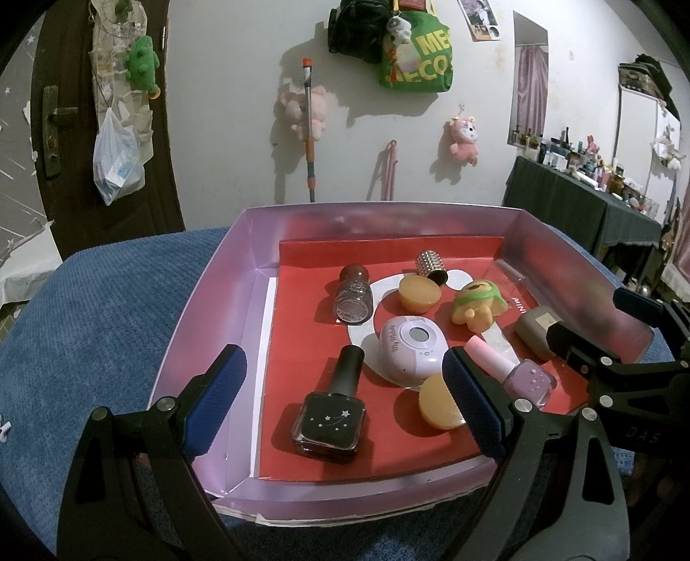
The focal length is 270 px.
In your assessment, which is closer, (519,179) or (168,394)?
(168,394)

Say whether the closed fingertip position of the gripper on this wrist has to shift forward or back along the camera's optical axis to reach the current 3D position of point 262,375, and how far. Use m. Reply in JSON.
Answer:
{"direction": "forward", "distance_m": 0.035}

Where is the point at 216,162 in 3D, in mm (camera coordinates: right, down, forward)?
(-598, -539, 1083)

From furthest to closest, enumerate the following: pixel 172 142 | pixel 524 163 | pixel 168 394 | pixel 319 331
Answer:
pixel 524 163, pixel 172 142, pixel 319 331, pixel 168 394

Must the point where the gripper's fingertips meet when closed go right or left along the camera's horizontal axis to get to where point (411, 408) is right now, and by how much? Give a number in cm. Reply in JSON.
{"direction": "right", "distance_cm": 4.3}

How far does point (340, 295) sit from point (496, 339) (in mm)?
135

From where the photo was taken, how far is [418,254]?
0.892 feet

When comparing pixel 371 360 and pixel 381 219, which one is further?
pixel 381 219

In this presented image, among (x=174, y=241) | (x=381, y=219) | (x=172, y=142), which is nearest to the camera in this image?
(x=381, y=219)

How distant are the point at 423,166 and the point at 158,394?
1362 mm

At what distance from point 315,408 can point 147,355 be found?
15.1 centimetres

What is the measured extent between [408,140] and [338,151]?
13.48 inches

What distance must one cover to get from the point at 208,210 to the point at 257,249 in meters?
1.175

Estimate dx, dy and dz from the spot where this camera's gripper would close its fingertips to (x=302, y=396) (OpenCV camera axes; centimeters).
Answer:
(-2.5, 4.2, 2.4)

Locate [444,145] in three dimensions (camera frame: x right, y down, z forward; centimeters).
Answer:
(51.3, -65.0, 115.0)

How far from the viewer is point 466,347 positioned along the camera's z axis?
174 millimetres

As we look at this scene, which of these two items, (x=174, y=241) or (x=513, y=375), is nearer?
(x=513, y=375)

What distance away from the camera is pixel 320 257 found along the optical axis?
10.29 inches

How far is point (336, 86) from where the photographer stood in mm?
948

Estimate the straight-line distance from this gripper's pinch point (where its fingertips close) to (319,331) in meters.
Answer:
0.075

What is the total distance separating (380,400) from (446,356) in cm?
6.8

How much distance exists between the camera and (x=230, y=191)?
1177 mm

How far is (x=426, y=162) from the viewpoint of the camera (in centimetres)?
119.8

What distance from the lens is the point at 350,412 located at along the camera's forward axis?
0.124 meters

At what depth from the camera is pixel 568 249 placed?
0.639 feet

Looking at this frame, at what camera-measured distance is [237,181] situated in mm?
1156

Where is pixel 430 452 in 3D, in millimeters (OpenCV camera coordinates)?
(50, 100, 120)
